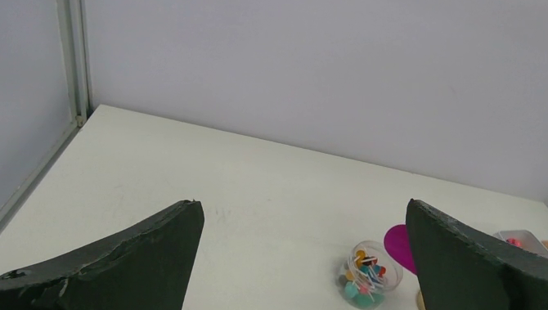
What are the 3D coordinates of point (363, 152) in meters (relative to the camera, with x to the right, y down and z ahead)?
(0.206, -0.005, 0.799)

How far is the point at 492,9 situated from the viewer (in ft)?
1.950

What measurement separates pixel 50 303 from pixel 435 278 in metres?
0.103

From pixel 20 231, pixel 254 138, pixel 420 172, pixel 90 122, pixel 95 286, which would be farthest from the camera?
pixel 420 172

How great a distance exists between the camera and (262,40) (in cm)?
65.5

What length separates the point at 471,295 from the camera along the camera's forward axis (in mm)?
85

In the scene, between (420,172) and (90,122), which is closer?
(90,122)

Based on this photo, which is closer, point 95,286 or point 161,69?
point 95,286

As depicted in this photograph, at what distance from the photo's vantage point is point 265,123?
76.6cm

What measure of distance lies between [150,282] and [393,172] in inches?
30.01

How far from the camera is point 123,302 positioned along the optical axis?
9.0 centimetres

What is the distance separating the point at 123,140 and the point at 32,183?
0.515 ft

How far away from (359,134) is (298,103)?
15.5 cm

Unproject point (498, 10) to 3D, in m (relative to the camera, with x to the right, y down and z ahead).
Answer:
(0.396, -0.256, 0.595)

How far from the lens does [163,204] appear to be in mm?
578

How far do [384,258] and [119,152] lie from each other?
484mm

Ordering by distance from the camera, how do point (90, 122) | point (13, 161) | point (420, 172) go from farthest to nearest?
point (420, 172), point (90, 122), point (13, 161)

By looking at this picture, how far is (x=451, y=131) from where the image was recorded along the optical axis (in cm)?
75.2

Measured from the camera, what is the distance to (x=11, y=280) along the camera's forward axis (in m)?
0.071

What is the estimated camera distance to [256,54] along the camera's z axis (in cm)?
67.2

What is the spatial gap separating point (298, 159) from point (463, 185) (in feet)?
1.392

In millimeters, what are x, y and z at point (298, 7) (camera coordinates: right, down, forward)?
(44, -253, 616)

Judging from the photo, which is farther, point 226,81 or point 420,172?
point 420,172
